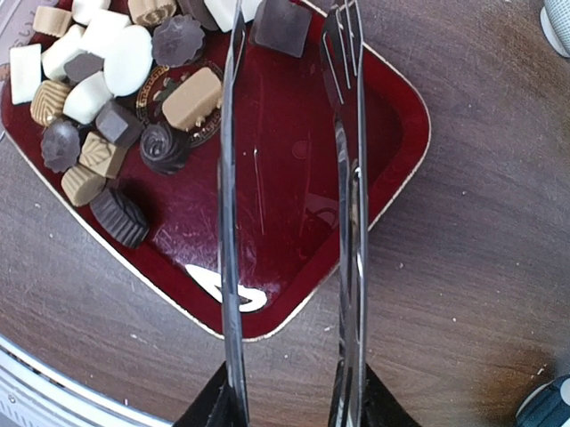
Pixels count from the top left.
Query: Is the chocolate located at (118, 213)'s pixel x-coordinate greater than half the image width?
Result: no
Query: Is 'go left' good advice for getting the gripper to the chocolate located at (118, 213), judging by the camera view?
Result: yes
